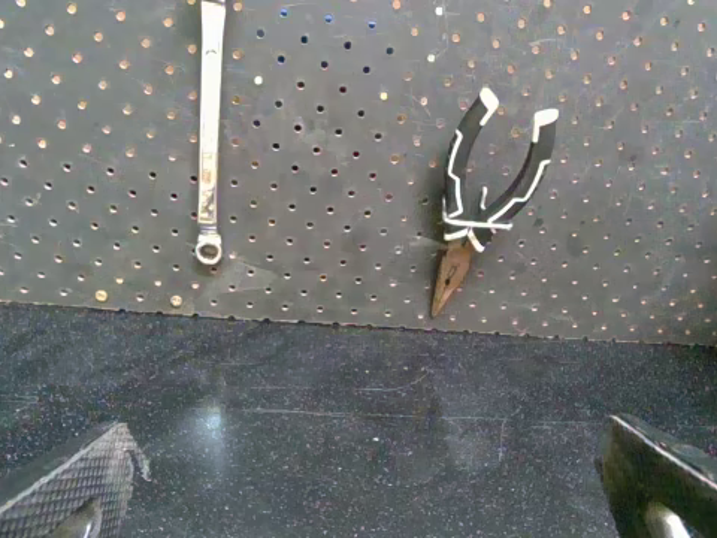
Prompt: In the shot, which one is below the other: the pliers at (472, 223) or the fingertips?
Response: In the shot, the fingertips are below the pliers at (472, 223).

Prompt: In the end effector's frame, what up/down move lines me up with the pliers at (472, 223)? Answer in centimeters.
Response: It's 3.4cm down.

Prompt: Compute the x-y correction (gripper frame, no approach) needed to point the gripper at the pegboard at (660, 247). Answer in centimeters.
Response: It's 21.5cm right and 7.3cm down.

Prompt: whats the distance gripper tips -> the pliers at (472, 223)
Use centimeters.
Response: About 22.8cm.

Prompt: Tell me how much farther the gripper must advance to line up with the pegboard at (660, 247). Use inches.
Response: Still 11.0in.

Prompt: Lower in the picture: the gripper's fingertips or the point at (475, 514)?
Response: The point at (475, 514) is lower in the picture.

